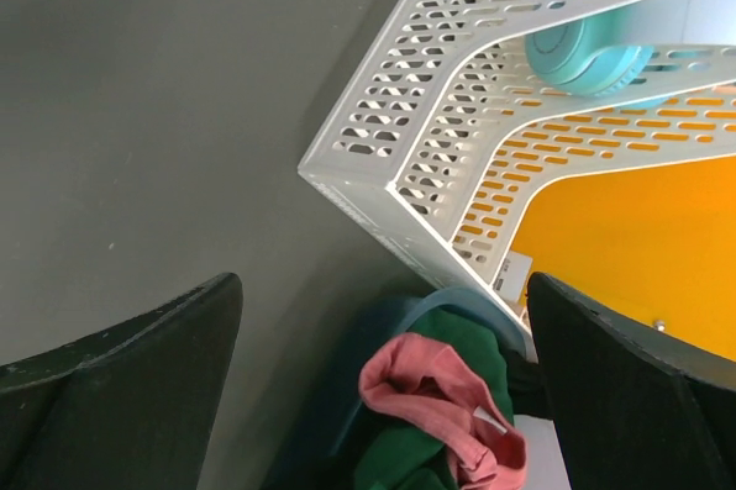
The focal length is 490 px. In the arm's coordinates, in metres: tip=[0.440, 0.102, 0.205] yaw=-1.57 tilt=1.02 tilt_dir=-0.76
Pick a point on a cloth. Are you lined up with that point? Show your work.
Cloth: pixel (418, 383)
Going straight down, the gripper lands at: (136, 204)
Gap right in the image: about 0.143 m
Gap up in the image: about -0.135 m
Image right, in the arm's axes = (cos(yaw), sin(yaw)) = (cos(-1.57), sin(-1.57)) = (0.001, -1.000)
Image up, in the arm's axes = (-sin(yaw), cos(yaw)) = (1.000, 0.001)
Move = gap right * image right + gap up * image up = 0.143 * (0.001, -1.000) + (-0.135) * (1.000, 0.001) = (-0.135, -0.143) m
Goal = tip + move = (0.440, 0.102) + (-0.135, -0.143) = (0.305, -0.041) m
Distance to move = sqrt((-0.135)^2 + (-0.143)^2) = 0.197 m
Lined up (within 0.02 m)? 0.197 >= 0.02, so no
